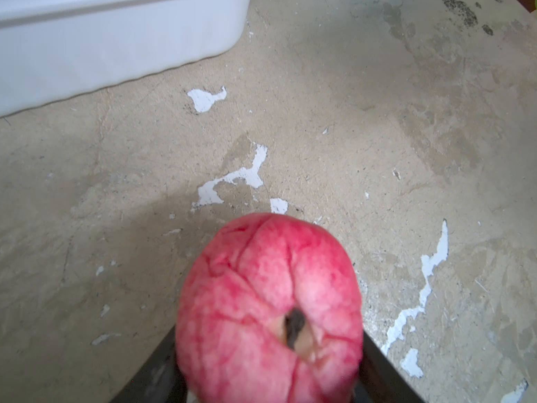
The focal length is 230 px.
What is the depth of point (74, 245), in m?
0.130
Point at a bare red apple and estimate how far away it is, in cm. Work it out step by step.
Position in the image: (269, 322)
Endpoints: (178, 308), (360, 308)
Size in pixels = 360 - 178 = 182 px
Actual size ≈ 5.2 cm
Depth = focal length · actual size / size in pixels = 230 · 5.2 / 182 = 6.6 cm
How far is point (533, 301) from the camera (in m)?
0.189
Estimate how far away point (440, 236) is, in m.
0.189
